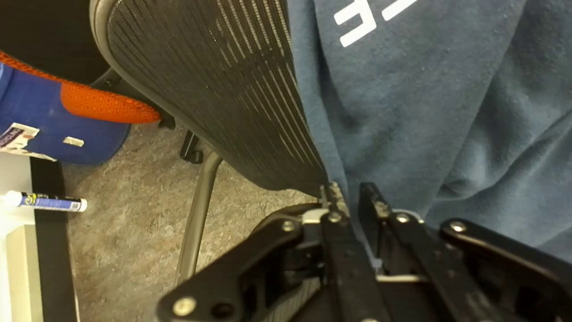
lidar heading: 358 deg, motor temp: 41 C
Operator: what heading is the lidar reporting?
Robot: 358 deg
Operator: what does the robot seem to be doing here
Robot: Grasping a piece of fabric
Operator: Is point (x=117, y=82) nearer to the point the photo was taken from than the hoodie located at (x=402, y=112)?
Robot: no
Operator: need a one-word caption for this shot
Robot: Gripping
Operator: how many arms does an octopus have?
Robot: An octopus has eight arms.
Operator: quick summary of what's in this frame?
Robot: A black gripper is up against some dark blue-grey fabric with white print, next to a ribbed chair-like surface, with a blue container off to the left.
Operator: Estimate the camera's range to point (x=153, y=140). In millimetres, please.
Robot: 1523
